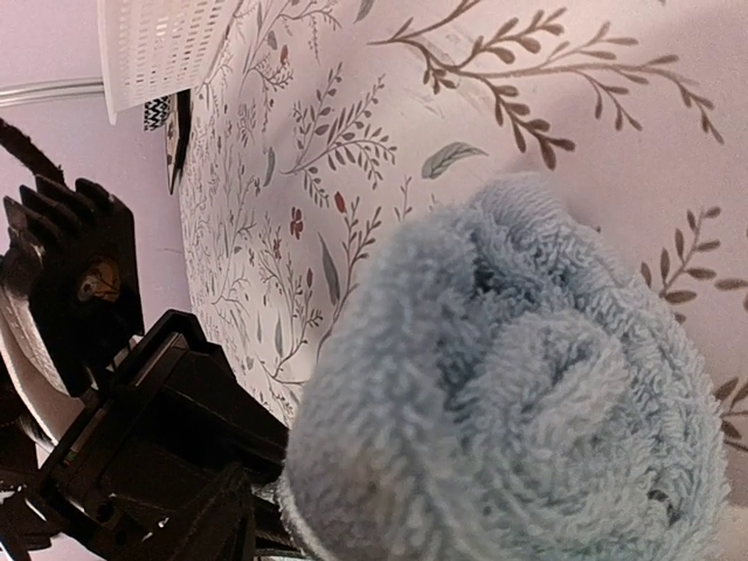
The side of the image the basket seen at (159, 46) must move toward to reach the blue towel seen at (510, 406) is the right.
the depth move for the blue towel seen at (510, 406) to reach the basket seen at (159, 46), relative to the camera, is farther
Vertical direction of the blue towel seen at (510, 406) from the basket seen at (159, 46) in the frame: down
